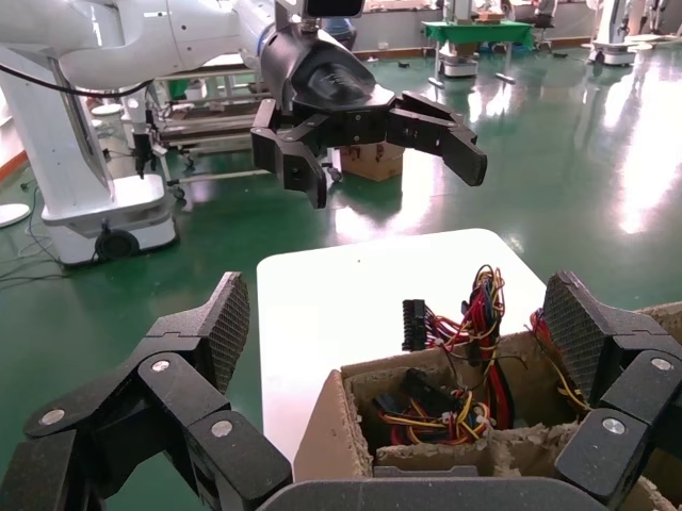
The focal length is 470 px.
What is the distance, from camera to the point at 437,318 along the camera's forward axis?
0.44m

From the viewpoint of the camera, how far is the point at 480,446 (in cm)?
34.1

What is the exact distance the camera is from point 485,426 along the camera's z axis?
1.126 feet

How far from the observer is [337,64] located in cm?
35.5

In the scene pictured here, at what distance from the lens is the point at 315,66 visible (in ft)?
1.16

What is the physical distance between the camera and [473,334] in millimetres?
402

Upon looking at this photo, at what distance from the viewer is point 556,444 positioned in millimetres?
360

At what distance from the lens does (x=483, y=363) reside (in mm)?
402
